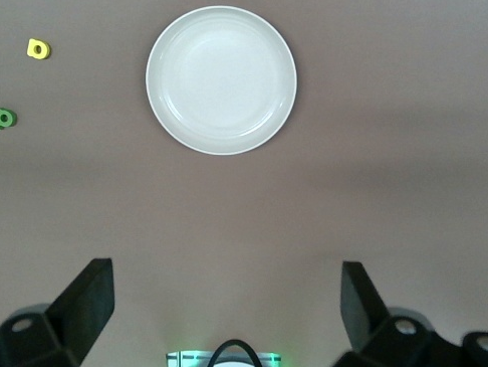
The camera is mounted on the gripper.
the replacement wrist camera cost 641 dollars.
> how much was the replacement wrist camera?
it cost 641 dollars.
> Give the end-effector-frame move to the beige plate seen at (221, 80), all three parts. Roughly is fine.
Left 34 mm / up 81 mm / forward 381 mm
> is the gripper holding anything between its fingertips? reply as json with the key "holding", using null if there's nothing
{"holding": null}
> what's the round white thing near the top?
a plate
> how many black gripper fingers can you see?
two
